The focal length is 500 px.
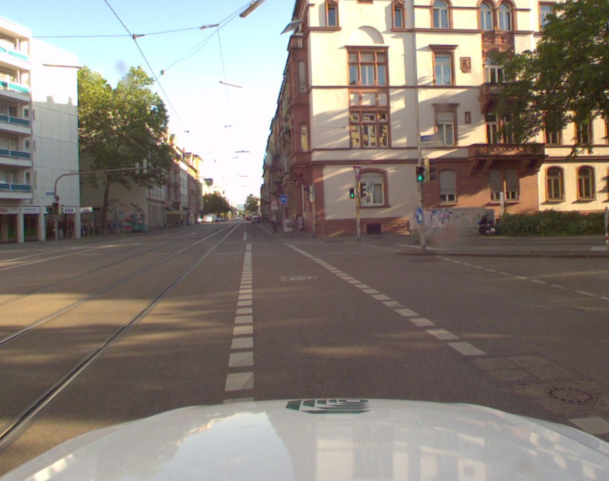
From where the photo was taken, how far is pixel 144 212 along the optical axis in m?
66.1

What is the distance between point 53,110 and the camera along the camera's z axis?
4765 cm

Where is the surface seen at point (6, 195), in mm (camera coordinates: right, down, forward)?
(-23930, -3641, 41215)

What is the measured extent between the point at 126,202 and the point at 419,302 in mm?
62868

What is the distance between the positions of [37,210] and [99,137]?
21645mm

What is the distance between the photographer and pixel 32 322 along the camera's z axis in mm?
8008

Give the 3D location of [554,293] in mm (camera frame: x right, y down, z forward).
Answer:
(4439, 926, 8825)

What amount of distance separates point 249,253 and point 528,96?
17.7 meters

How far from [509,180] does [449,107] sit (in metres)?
6.54

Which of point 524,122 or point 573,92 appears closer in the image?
point 573,92

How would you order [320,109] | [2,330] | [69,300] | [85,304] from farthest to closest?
[320,109] → [69,300] → [85,304] → [2,330]

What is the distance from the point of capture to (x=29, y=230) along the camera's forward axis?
50.7 m

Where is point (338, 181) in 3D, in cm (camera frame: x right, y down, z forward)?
(229, -382, 3257)

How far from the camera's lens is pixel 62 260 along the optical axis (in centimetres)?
2176

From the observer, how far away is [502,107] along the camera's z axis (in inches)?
1179

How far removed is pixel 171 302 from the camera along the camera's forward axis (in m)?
9.31

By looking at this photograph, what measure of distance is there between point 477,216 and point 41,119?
3956cm

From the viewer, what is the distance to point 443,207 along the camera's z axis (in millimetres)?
33255

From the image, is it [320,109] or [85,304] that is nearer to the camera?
[85,304]

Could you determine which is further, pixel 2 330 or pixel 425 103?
pixel 425 103

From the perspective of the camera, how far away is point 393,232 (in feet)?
108

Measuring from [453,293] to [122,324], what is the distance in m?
5.61

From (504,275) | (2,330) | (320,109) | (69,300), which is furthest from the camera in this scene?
(320,109)
